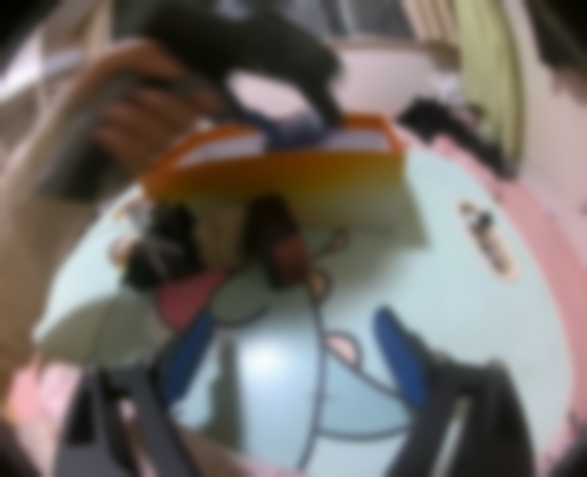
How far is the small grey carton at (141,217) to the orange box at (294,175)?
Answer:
0.164 m
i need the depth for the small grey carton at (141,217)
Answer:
0.195 m
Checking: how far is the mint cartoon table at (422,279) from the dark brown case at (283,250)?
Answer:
0.095 m
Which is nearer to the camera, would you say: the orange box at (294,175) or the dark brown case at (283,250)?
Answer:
the dark brown case
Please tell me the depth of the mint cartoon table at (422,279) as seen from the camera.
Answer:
0.134 m
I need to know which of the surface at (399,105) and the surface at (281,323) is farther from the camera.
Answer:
the surface at (399,105)
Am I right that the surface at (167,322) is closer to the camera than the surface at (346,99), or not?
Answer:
yes
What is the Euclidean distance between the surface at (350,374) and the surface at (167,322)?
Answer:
0.124 m
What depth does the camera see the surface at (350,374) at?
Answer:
0.099 m
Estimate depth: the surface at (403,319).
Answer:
0.116 m
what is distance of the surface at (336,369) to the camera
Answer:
0.102 m
